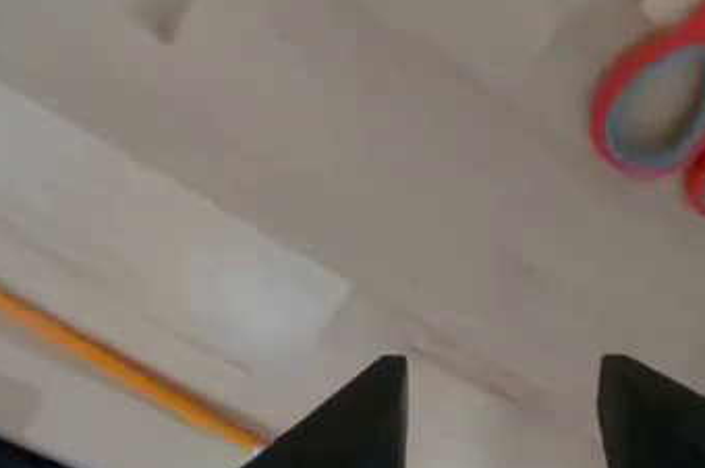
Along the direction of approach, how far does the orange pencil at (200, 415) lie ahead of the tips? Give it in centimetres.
17.1 cm.
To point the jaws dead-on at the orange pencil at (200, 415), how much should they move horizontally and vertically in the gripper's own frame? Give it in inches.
Left by 5.0 in / down by 4.6 in.
